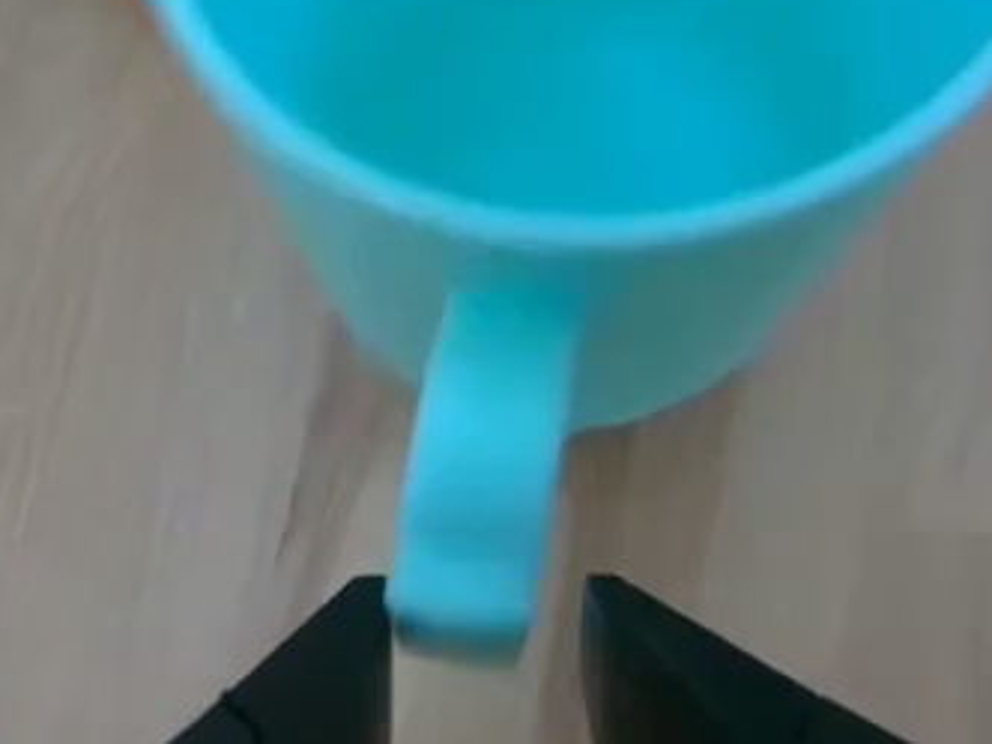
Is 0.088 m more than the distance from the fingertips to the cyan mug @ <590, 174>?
Yes

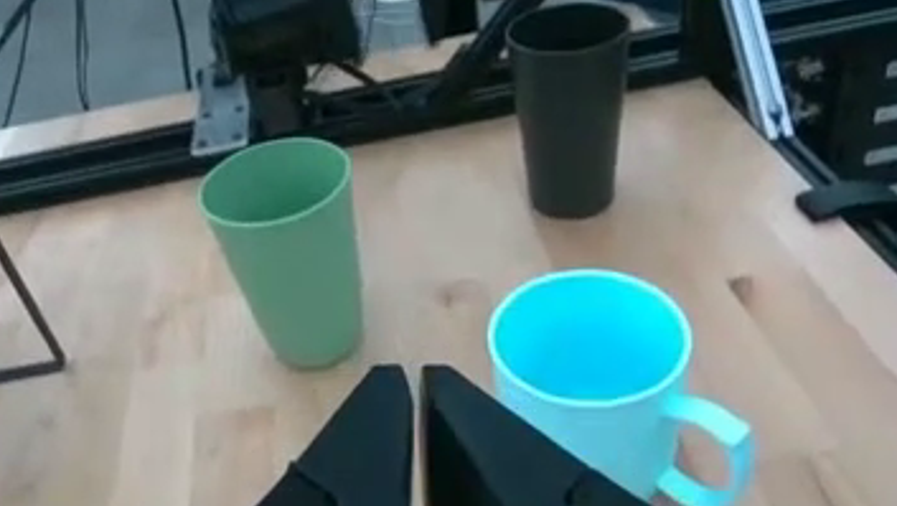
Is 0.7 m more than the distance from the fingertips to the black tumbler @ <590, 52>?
Yes

